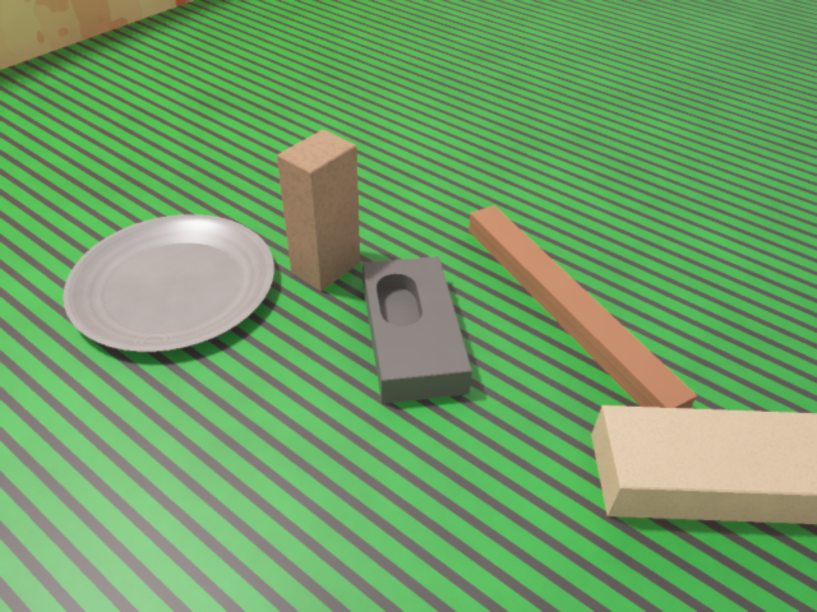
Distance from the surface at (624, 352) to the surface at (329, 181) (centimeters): 20.4 centimetres
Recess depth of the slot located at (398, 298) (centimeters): 1.3 centimetres
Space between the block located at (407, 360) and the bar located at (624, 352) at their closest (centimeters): 4.8 centimetres
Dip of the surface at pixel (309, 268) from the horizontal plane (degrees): 90°
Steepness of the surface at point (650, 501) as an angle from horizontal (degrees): 90°
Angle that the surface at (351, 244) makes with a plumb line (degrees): 0°
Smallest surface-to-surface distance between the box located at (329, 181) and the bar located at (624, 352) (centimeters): 8.8 centimetres
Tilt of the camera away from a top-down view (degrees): 46°
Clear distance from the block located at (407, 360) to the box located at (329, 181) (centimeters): 1.7 centimetres
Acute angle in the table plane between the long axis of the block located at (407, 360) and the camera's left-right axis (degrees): 81°
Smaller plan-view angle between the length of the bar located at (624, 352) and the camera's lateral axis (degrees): 61°
